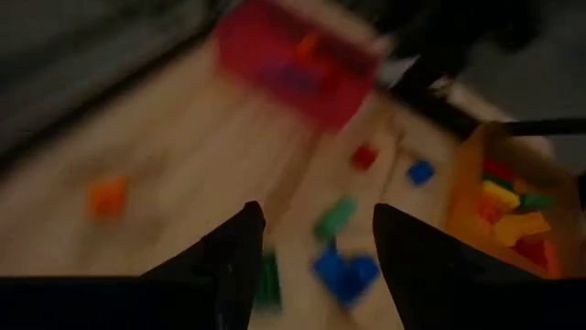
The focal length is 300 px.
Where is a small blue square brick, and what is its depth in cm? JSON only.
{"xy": [419, 172], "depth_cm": 47.9}
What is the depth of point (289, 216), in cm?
38.9
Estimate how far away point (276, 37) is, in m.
0.584
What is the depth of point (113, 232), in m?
0.309
